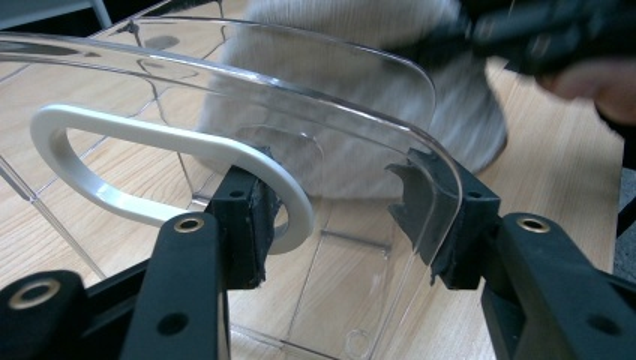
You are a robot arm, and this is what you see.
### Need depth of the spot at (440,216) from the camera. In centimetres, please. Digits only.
8.3

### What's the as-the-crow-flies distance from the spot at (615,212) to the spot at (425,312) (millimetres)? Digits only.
172

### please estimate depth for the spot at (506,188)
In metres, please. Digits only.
0.249

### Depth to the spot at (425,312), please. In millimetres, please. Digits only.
180

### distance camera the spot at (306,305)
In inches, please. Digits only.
7.2

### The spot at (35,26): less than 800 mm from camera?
Nope.

